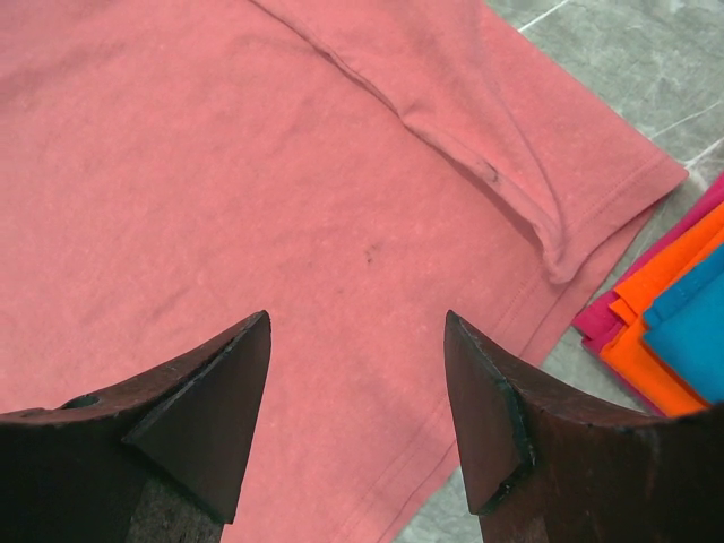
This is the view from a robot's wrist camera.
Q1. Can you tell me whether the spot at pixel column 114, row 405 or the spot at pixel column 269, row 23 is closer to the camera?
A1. spot at pixel column 114, row 405

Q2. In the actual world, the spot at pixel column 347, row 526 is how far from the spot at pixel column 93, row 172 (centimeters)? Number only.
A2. 26.4

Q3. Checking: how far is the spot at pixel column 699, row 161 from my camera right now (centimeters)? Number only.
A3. 25.1

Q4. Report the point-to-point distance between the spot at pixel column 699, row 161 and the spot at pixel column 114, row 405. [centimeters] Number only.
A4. 30.3

